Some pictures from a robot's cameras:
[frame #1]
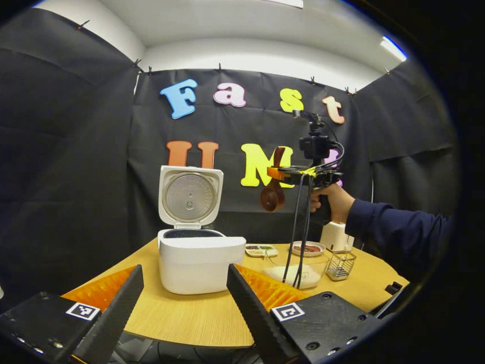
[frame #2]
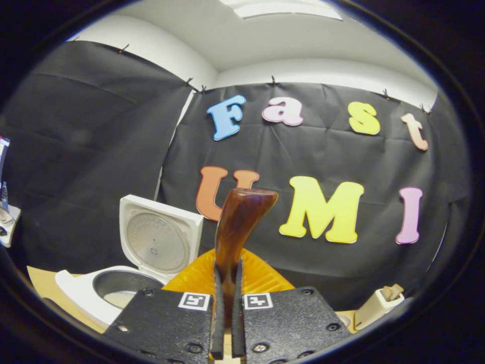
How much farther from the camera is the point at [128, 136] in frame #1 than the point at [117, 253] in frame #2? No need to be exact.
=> 14 inches
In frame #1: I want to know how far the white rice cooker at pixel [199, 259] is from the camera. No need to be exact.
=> ~14 inches
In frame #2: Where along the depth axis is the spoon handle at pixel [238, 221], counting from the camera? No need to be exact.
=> ~4 inches
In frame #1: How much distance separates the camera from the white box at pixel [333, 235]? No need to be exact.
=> ~33 inches
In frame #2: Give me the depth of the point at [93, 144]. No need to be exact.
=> ~22 inches
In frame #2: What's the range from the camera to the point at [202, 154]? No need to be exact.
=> ~40 inches
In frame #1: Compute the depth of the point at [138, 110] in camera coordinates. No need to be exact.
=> ~42 inches
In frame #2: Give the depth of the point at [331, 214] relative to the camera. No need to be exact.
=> ~26 inches
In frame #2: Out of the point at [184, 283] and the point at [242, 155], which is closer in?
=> the point at [184, 283]
